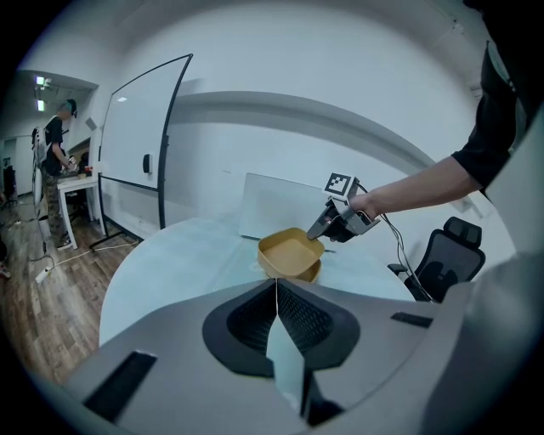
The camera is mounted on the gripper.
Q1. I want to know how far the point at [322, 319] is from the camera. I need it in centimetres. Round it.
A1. roughly 6 cm

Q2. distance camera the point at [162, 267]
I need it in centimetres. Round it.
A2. roughly 26 cm

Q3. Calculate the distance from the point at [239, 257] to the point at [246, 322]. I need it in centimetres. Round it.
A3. roughly 34 cm

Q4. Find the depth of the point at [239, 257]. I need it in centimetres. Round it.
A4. roughly 39 cm

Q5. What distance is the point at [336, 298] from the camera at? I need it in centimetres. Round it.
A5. roughly 7 cm

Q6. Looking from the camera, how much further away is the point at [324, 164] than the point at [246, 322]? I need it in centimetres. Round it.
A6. roughly 69 cm

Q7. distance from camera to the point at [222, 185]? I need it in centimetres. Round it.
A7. roughly 88 cm

